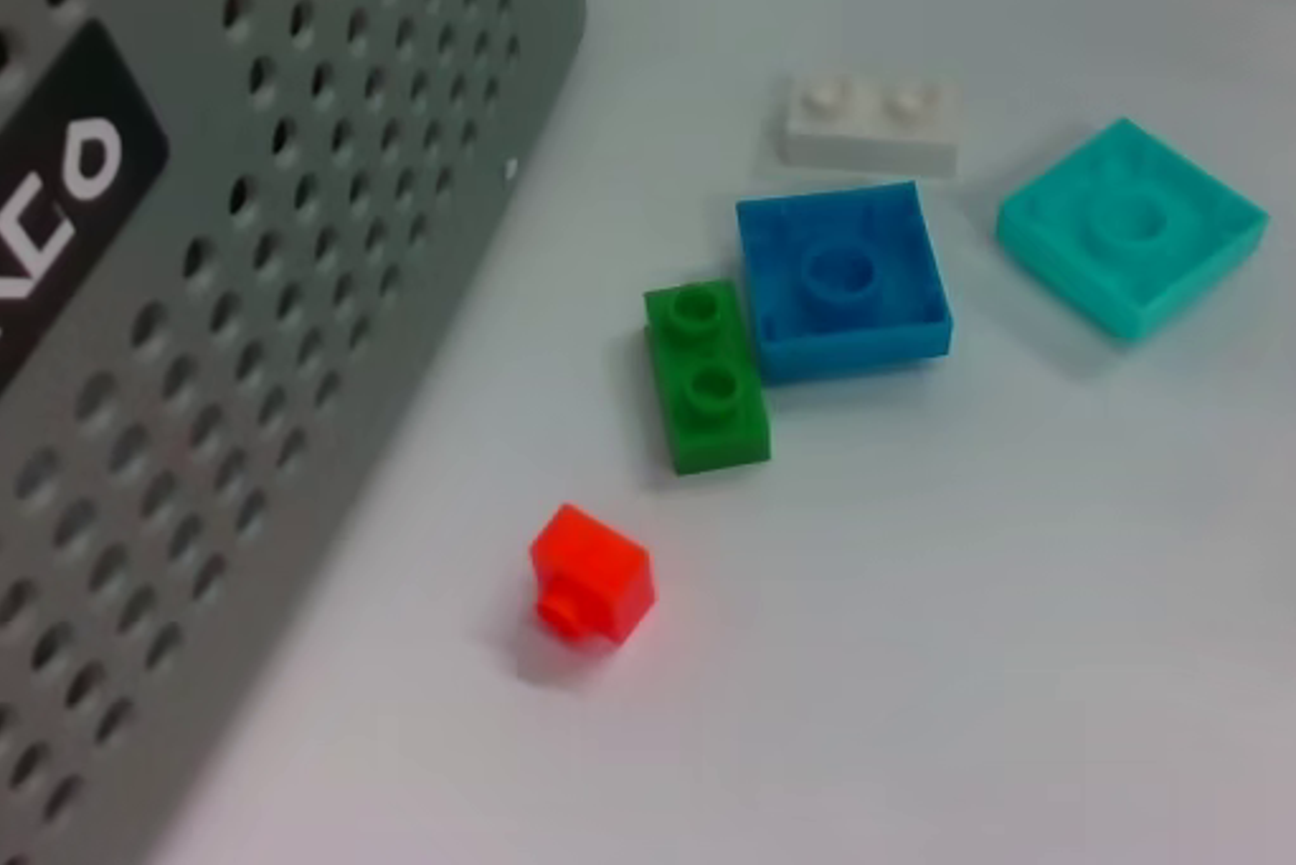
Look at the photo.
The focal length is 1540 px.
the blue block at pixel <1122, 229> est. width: 3 cm
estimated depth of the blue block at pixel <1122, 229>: 26 cm
